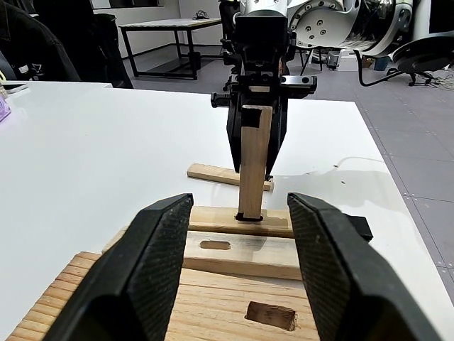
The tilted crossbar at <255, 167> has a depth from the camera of 20.0 cm.
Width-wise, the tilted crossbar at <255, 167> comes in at 2.3 cm.
